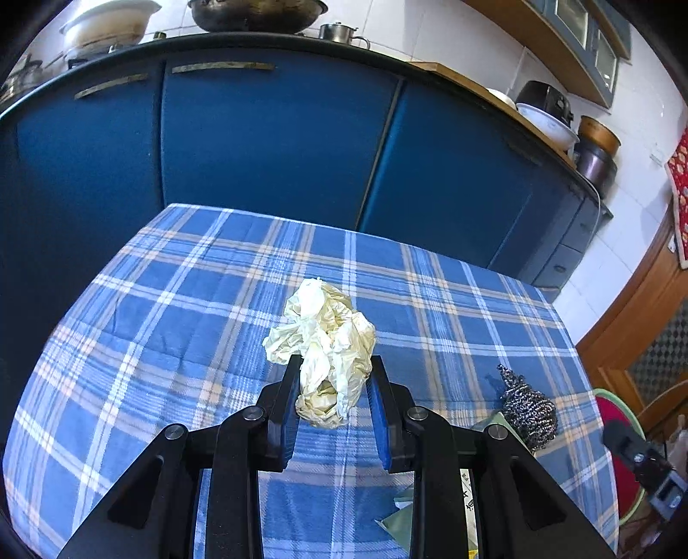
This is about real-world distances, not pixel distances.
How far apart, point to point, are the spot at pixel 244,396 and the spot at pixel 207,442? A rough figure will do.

8 cm

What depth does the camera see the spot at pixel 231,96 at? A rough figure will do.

29 cm

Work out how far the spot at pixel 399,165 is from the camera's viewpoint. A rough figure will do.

44 cm

